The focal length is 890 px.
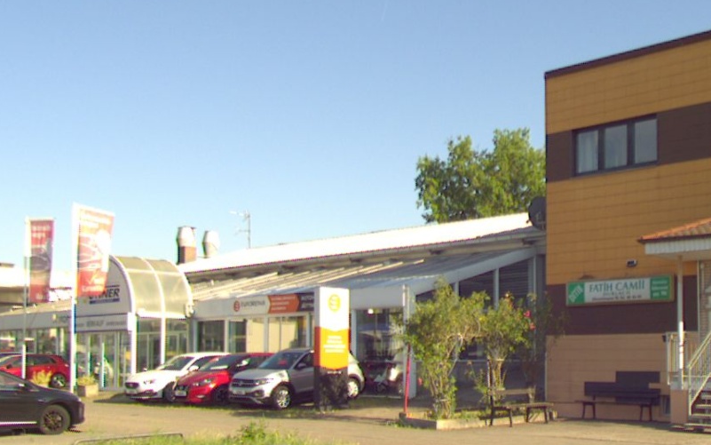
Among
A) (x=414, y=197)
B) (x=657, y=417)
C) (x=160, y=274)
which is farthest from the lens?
(x=414, y=197)

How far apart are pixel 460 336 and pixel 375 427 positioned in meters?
3.98

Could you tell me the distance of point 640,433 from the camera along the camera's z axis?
48.4 ft

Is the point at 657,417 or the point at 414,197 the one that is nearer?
the point at 657,417

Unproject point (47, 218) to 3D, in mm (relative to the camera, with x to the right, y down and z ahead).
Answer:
(-10994, -32, 33166)

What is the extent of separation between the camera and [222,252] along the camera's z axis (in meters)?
49.3

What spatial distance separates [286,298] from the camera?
29293 mm

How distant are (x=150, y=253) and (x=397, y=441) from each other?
71.5ft

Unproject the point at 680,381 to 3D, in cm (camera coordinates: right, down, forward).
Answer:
(725, 341, 1895)

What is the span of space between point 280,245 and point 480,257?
19.3 meters

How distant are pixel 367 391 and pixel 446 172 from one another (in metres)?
51.6

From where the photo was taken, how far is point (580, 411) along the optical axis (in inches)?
833

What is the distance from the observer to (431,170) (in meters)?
77.2

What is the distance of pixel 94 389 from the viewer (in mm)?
30337

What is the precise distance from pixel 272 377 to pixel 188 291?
10.7 m

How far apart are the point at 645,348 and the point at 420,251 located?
14181 millimetres

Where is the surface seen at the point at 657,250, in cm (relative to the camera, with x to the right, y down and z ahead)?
(729, 65, 2093)

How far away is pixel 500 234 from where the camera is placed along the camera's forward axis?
101ft

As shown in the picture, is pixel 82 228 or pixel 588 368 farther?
pixel 82 228

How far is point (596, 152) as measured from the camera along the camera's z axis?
74.2 ft

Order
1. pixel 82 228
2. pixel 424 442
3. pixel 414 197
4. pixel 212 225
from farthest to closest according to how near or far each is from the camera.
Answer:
pixel 414 197, pixel 212 225, pixel 82 228, pixel 424 442

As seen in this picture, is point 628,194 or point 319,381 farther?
point 319,381

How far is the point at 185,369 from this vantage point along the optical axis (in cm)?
2573
